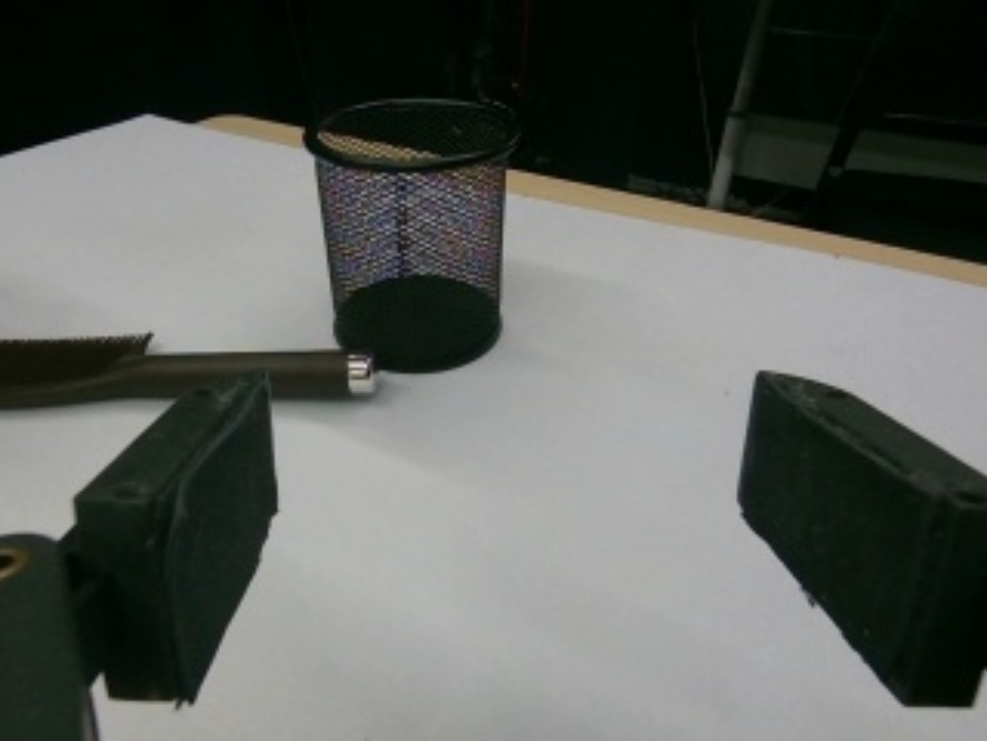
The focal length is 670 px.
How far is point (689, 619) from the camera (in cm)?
20.3
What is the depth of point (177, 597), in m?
0.069
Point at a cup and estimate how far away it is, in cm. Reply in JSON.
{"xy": [399, 230], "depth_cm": 26.3}
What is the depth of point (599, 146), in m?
1.886
